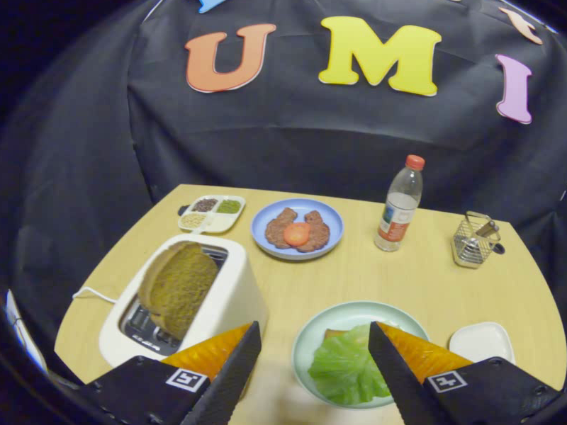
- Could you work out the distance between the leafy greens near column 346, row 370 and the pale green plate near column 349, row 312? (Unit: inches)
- ~4.5 inches
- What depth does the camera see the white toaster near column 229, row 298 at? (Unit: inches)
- ~7.8 inches
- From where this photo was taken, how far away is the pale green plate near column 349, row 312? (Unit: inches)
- ~12.4 inches
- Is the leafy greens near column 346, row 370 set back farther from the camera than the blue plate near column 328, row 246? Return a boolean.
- false
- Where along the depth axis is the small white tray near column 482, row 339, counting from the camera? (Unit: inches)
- ~8.3 inches
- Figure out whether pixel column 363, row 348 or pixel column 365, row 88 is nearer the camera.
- pixel column 363, row 348
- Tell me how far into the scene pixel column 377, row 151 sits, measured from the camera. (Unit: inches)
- ~25.5 inches
